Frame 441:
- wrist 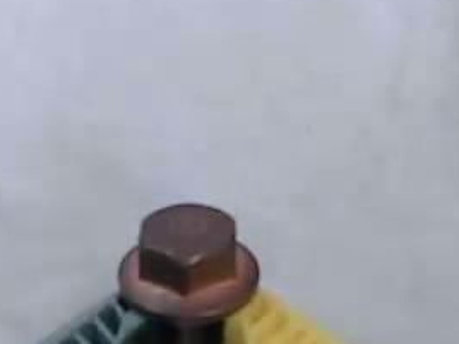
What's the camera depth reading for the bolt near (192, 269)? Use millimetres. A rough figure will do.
112
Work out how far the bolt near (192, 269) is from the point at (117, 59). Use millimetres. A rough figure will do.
70
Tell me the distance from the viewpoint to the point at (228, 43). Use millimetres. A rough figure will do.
164
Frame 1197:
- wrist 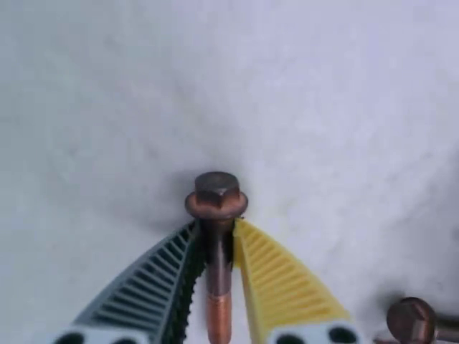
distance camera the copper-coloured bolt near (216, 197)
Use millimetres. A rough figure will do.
106
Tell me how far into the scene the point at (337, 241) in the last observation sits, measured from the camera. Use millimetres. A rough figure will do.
133
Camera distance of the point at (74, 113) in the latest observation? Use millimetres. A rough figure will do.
115
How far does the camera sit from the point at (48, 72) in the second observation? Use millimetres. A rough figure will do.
111
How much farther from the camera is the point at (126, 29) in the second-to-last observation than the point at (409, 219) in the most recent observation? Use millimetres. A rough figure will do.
34
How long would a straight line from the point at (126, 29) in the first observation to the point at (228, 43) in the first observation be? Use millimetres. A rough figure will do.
23
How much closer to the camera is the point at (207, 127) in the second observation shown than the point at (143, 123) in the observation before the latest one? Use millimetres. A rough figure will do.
48
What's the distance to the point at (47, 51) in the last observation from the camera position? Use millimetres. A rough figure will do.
109
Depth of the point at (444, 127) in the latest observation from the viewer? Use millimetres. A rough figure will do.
123
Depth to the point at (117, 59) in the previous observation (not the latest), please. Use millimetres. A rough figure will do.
166
